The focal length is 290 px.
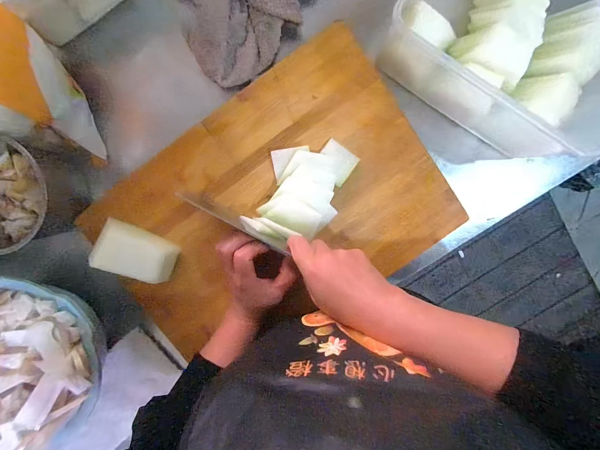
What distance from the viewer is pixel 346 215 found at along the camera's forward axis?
396 mm

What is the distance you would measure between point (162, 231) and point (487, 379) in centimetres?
38.0

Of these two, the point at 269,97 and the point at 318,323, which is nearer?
the point at 318,323

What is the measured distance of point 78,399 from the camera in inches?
13.16

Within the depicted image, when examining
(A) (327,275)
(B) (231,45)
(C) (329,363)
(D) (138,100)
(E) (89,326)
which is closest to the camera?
(C) (329,363)

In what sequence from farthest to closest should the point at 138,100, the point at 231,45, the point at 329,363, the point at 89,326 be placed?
the point at 138,100, the point at 231,45, the point at 89,326, the point at 329,363

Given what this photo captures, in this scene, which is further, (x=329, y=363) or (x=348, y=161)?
(x=348, y=161)

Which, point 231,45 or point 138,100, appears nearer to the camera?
point 231,45

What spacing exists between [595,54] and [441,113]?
0.164m

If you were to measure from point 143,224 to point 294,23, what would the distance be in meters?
0.324

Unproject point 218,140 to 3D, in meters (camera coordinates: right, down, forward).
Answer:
(-0.108, -0.111, 0.378)

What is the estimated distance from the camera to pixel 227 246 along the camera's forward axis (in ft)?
1.018

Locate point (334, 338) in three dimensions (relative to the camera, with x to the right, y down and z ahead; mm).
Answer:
(31, 103, 260)

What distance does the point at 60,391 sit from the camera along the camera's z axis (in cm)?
31.8

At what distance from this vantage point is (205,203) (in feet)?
1.240

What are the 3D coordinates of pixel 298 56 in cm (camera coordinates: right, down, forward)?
(-0.2, -21.3, 36.9)

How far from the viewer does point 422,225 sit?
40.0 cm

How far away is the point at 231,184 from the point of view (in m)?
0.384

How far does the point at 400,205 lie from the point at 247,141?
0.223 m

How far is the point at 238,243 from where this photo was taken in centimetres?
31.3

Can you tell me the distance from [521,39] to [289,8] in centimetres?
27.3

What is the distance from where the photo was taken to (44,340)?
0.990 feet

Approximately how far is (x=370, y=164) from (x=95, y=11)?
394 mm
